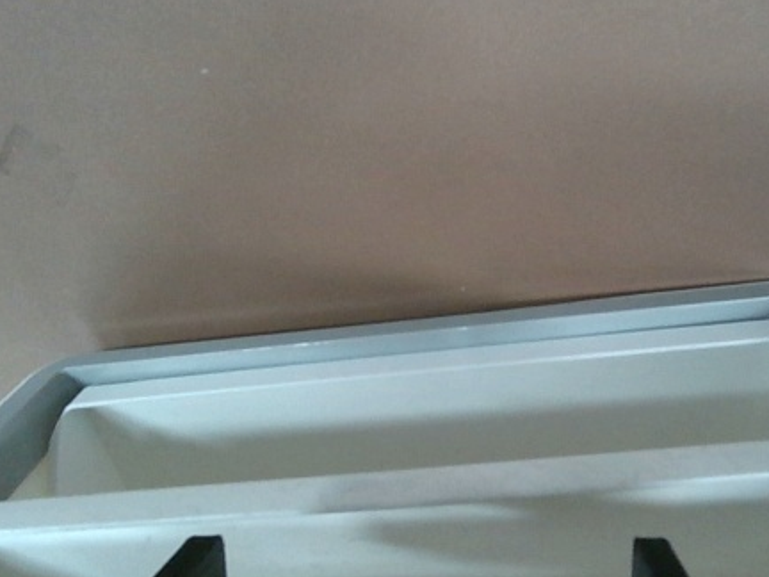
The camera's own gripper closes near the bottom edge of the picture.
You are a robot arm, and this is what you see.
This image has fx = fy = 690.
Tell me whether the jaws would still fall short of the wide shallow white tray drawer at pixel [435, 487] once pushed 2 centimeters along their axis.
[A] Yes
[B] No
B
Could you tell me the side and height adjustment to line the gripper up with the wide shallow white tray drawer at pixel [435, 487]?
right 0.1 centimeters / up 1.9 centimeters
